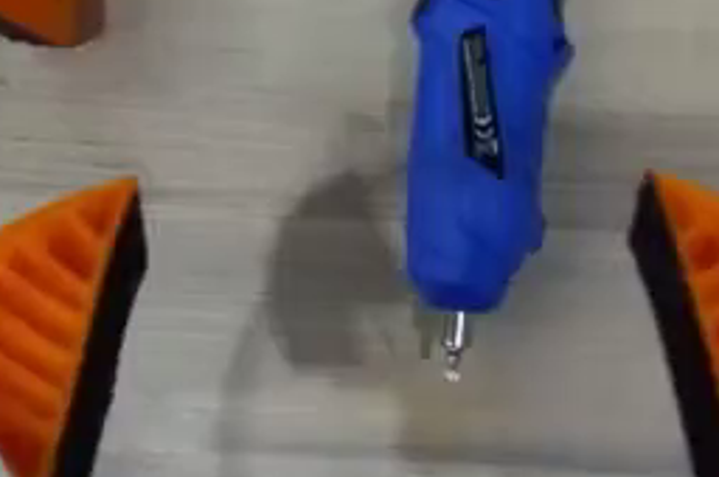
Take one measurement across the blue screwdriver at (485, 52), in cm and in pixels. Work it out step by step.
Actual span ~ 5.4 cm
Edge pixels: (415, 49), (569, 56)
Span in pixels = sqrt((569 - 415)**2 + (56 - 49)**2) = 154 px
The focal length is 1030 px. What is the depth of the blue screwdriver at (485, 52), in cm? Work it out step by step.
Distance from the camera = focal length * actual span / span in pixels = 1030 * 5.4 / 154 = 36.1 cm
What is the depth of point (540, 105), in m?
0.355
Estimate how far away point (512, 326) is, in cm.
38.4
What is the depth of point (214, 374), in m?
0.386
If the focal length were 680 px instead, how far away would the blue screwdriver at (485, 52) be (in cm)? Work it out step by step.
Distance from the camera = focal length * actual span / span in pixels = 680 * 5.4 / 154 = 23.8 cm
